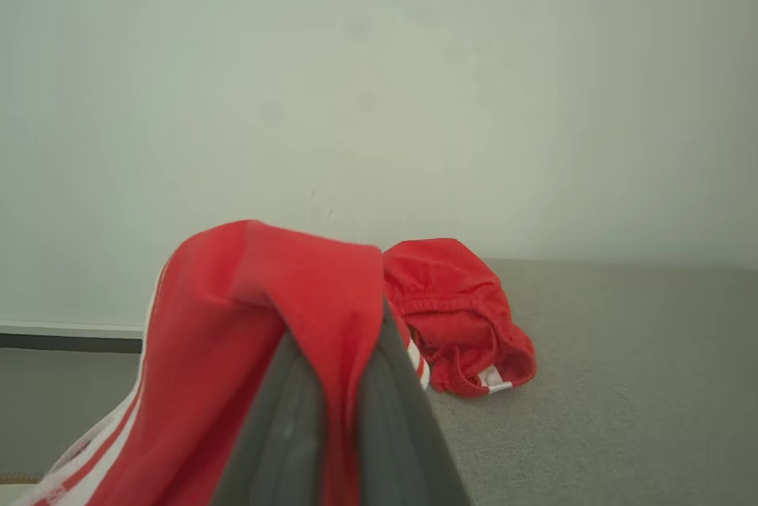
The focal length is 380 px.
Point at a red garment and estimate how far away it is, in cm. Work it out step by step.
Position in the image: (442, 286)
Opposite edges: (418, 240), (495, 390)
Size in the image = √((495 - 418)² + (390 - 240)²) = 169 px
True size ≈ 16.5 cm
Distance from the camera = focal length · true size / size in the image = 380 · 16.5 / 169 = 37.1 cm
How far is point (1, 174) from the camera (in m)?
0.620
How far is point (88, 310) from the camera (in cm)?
75.0
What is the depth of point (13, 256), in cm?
68.7
